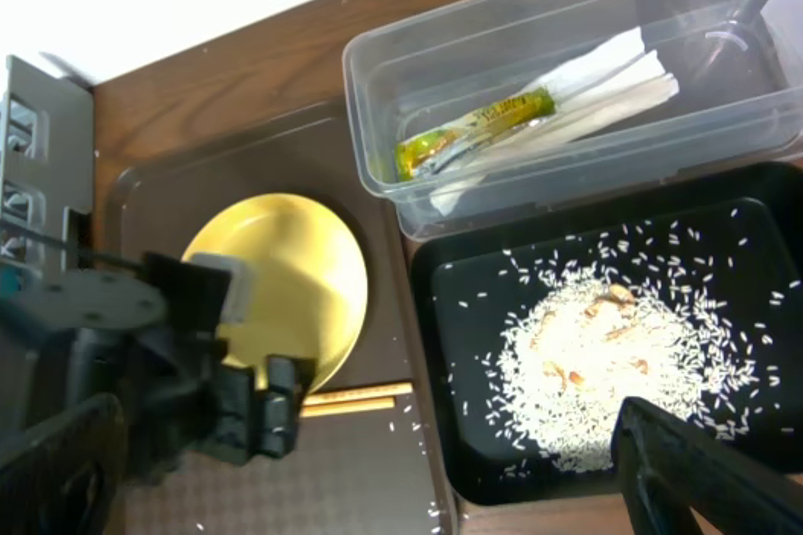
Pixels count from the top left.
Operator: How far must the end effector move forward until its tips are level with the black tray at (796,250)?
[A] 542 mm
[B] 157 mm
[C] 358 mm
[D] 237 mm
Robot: D
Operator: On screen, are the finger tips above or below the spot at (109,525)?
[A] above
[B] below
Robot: A
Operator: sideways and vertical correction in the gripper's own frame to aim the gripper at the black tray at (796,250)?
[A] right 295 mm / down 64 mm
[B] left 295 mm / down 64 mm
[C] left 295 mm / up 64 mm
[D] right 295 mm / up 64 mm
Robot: A
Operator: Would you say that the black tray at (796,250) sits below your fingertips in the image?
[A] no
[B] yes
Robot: A
